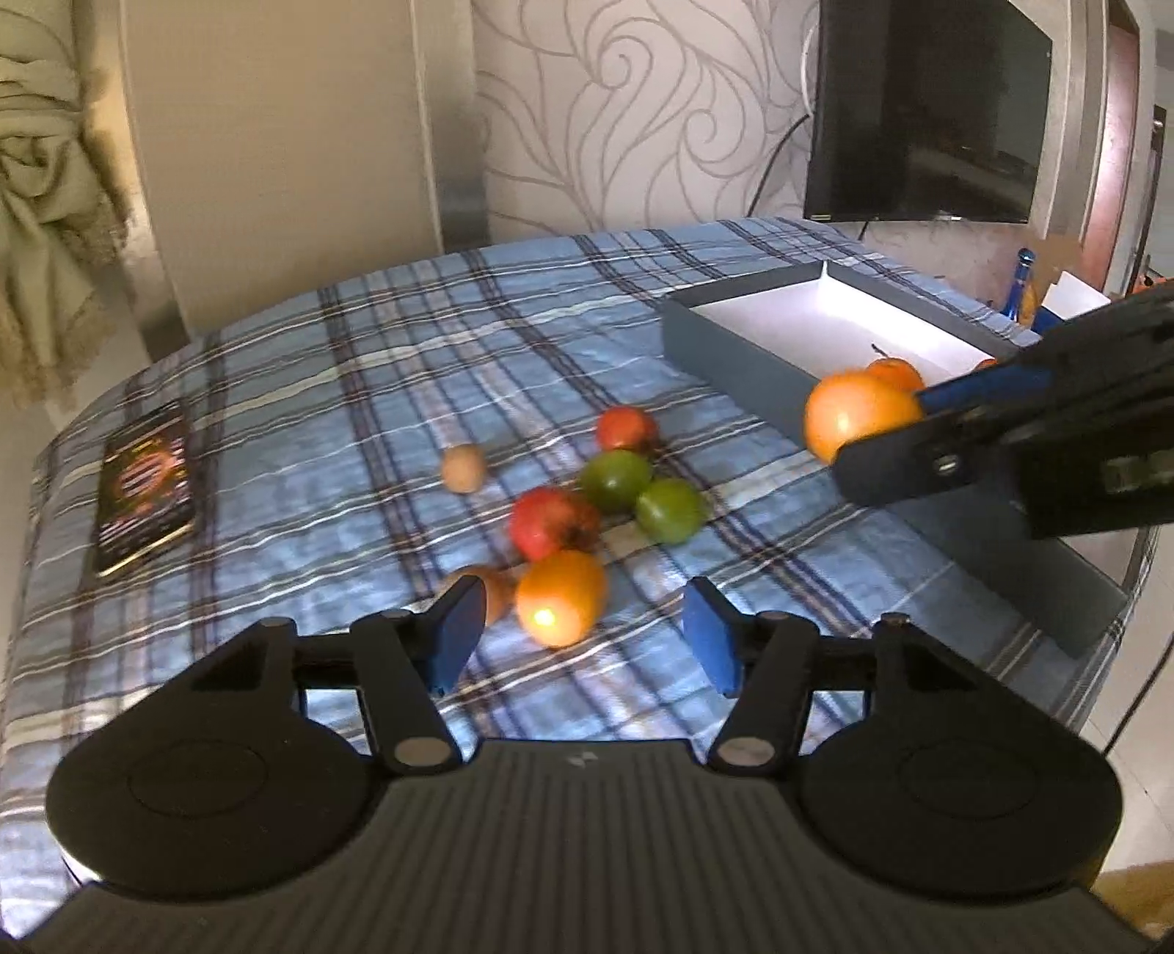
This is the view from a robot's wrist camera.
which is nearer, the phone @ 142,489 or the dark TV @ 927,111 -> The phone.
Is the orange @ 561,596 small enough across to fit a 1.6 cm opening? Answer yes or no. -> No.
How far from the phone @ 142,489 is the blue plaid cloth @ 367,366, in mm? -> 180 mm.
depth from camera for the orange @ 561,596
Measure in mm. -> 185 mm.
